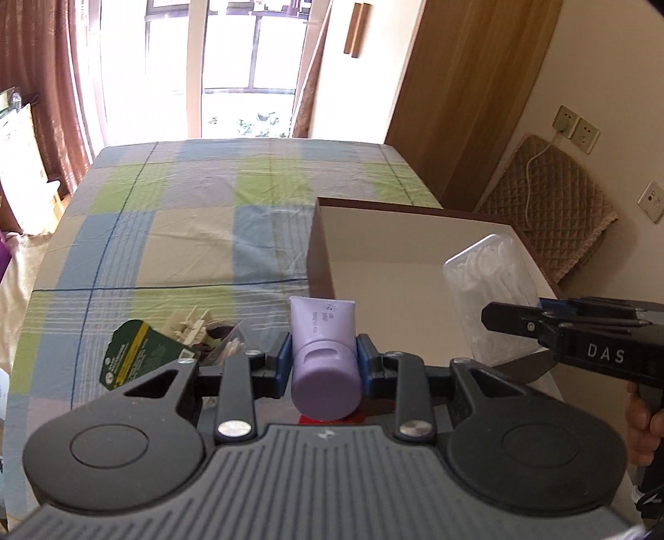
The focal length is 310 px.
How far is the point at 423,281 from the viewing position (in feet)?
1.567

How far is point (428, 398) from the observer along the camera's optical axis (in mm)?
72

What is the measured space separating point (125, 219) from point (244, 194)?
0.740 feet

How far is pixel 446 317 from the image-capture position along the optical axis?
17.11 inches

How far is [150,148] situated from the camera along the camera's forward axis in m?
0.617

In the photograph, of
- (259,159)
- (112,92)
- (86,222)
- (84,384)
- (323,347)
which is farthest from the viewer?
(112,92)

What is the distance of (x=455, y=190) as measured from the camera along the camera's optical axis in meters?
1.034

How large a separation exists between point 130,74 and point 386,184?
1.646m

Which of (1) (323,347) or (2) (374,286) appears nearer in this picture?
(1) (323,347)

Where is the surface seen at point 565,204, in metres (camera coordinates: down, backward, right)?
(-0.172, -0.677, 0.688)

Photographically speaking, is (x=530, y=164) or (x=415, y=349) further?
(x=530, y=164)

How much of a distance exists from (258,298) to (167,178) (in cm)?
34.5

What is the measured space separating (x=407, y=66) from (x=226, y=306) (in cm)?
70.8

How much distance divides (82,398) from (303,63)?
1698mm

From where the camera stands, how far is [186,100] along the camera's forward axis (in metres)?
1.429

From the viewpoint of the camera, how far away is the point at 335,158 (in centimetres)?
70.9

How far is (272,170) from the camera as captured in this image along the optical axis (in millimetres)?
626

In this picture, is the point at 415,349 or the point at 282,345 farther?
the point at 415,349

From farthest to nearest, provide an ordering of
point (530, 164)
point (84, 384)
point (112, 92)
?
1. point (112, 92)
2. point (530, 164)
3. point (84, 384)

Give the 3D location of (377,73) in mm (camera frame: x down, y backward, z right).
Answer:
(-575, -796, 157)

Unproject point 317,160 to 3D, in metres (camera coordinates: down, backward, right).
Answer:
(-0.242, -0.690, -0.019)

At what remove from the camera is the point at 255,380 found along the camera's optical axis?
0.097 metres

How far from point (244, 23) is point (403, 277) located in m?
2.168
